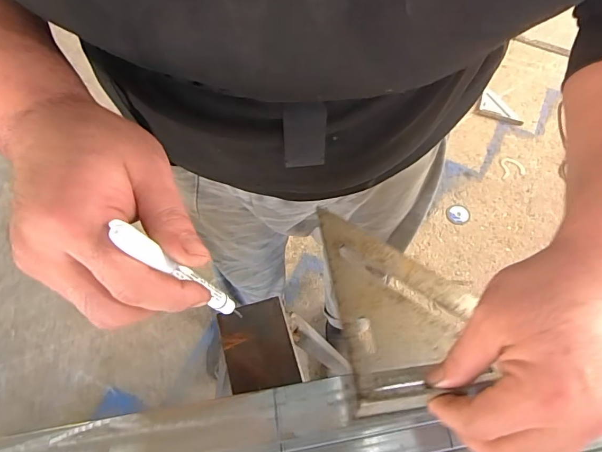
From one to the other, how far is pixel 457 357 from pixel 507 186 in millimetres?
1369

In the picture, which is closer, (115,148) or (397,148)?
(115,148)

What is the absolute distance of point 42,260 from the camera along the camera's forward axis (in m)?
0.22

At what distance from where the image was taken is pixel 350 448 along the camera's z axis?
30.1 centimetres

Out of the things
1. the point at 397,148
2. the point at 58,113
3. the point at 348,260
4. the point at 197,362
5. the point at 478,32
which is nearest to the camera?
the point at 478,32

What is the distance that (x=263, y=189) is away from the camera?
460mm

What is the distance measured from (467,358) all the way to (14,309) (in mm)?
1408

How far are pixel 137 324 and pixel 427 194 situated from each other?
37.77 inches

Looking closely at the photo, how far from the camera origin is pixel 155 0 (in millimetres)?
228

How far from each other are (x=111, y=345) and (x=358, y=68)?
120.0cm

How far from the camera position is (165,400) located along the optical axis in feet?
3.73

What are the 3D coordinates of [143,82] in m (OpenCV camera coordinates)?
(-0.112, -0.103, 0.321)

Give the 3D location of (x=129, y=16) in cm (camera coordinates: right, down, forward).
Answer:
(-9.0, -11.1, 23.9)

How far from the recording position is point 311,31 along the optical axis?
0.22m

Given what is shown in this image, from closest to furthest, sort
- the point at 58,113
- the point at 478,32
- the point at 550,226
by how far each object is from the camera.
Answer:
the point at 478,32
the point at 58,113
the point at 550,226

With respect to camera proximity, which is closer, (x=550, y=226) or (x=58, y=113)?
(x=58, y=113)

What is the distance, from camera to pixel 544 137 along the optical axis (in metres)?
1.56

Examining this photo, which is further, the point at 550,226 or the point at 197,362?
the point at 550,226

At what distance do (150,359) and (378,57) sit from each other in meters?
1.16

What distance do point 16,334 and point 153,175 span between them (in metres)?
1.28

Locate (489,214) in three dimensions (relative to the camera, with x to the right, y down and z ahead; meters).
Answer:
(0.648, -0.038, 1.375)

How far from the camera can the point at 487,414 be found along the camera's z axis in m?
0.21

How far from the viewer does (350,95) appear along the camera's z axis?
26.7cm
